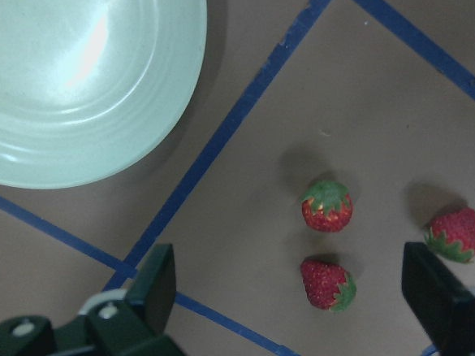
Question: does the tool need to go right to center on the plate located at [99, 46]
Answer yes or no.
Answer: No.

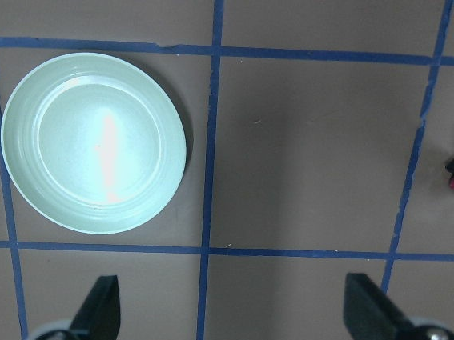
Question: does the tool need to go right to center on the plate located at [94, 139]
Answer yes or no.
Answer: No.

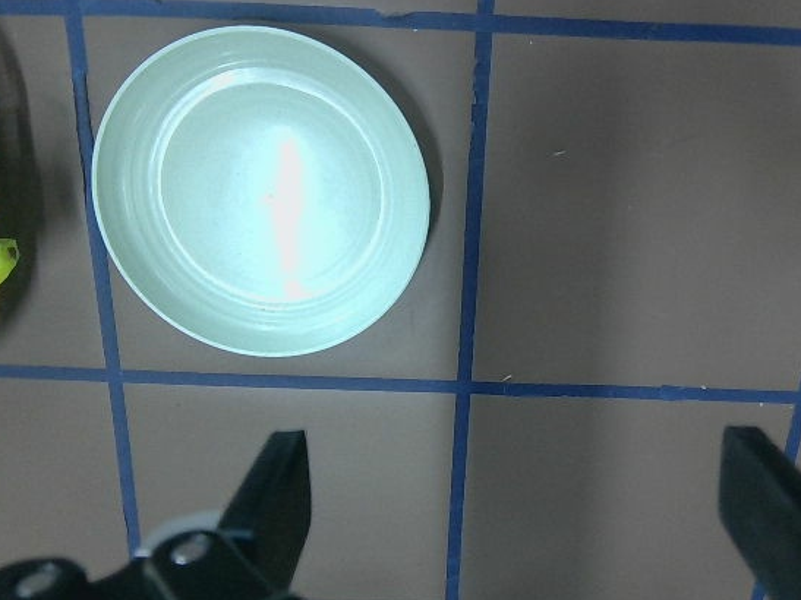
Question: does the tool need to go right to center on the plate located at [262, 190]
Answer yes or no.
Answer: No.

